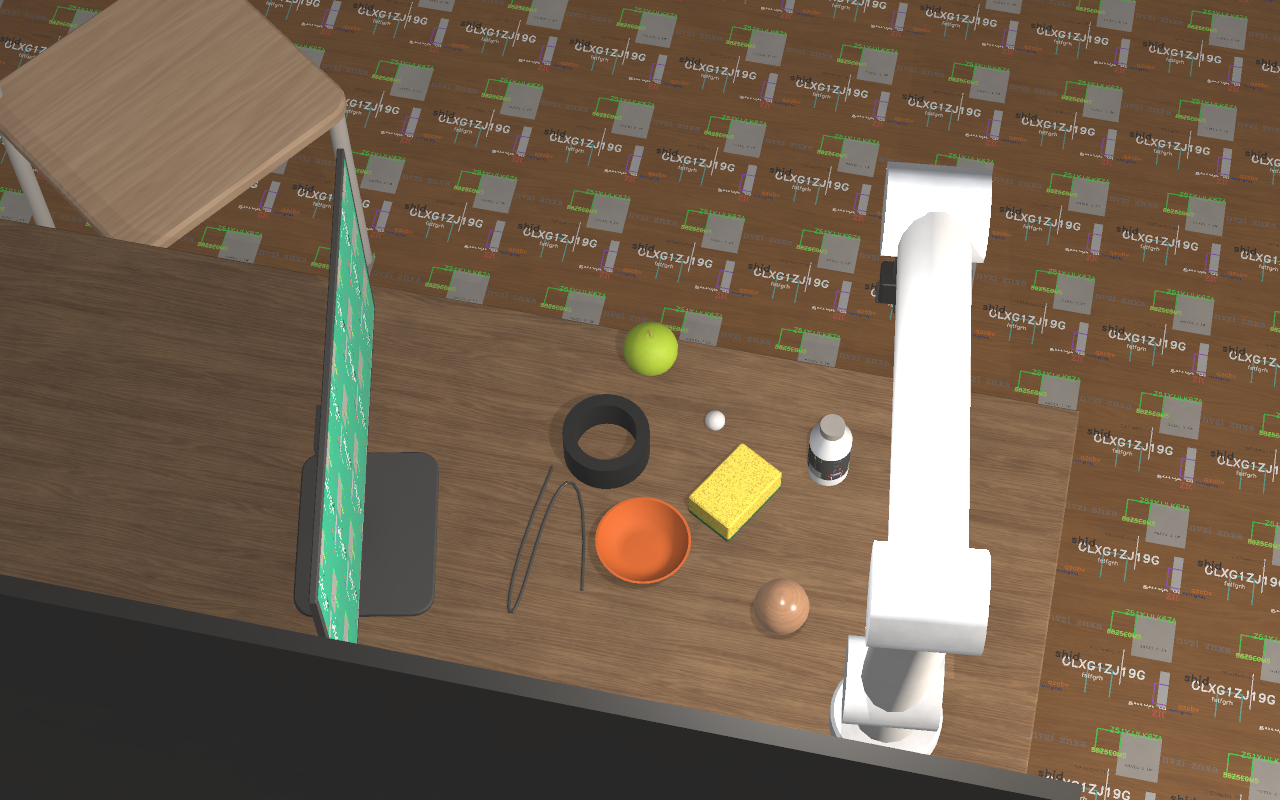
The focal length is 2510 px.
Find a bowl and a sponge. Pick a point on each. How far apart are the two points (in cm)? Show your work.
Bowl: pixel (643, 540), depth ≈ 305.5 cm
Sponge: pixel (734, 492), depth ≈ 304.5 cm
Offset in the image plane ≈ 12.5 cm
Depth offset = 305.5 - 304.5 = 1.0 cm
Straight-line distance = √(offset in the image plane² + depth offset²) = √(12.5² + 1.0²) = 12.5 cm
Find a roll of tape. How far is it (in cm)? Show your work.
Pixel: (606, 414)
Edge pixels: (606, 394), (606, 488)
Apparent size = 488 - 394 = 94 px
Physical size ≈ 11.8 cm
Depth = focal length × physical size / apparent size = 2510 × 11.8 / 94 = 315.1 cm
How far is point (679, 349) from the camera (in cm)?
319.0
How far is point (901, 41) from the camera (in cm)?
455.2
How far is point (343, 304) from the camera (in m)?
2.81
